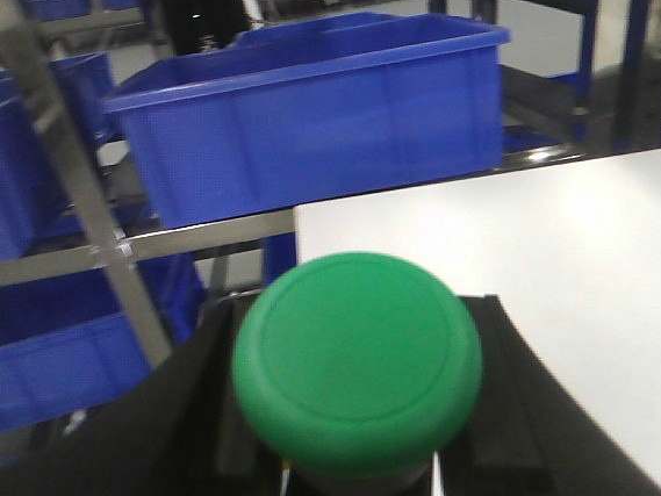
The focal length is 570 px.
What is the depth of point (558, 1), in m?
0.960
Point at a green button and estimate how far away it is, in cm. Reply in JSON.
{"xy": [356, 356], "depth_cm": 8.1}
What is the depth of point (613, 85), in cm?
71.9
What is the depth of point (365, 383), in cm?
7.8
